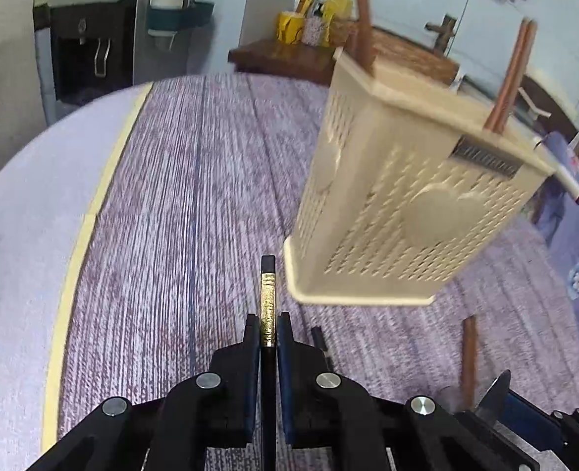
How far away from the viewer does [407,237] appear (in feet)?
0.54

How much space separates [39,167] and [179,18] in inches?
19.05

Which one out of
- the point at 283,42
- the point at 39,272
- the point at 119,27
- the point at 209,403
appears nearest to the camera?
the point at 209,403

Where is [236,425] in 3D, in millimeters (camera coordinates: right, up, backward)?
(-13, -47, -64)

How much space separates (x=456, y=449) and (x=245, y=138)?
33.8 cm

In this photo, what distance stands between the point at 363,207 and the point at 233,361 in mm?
96

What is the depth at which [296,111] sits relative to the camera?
425 millimetres

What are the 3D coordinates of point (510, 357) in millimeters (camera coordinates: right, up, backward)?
(213, -112, -215)

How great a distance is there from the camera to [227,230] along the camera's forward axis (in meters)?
0.24

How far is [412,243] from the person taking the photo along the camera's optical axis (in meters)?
0.17

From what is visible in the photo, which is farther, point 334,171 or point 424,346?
point 424,346

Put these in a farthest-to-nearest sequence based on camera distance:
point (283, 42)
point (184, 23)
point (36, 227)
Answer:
point (283, 42) > point (184, 23) > point (36, 227)

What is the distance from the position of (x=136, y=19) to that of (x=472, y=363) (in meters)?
0.80

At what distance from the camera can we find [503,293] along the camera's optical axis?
271mm

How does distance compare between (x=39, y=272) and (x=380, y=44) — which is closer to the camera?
(x=39, y=272)

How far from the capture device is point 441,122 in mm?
109

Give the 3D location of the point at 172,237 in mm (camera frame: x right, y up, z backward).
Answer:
(-89, -1, -220)

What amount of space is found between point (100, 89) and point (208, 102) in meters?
0.47

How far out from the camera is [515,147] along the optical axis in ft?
0.39

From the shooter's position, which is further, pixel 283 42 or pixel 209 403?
pixel 283 42

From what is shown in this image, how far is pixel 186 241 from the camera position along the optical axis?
0.722 feet

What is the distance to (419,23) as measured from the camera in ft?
2.59

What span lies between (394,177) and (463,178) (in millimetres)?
40
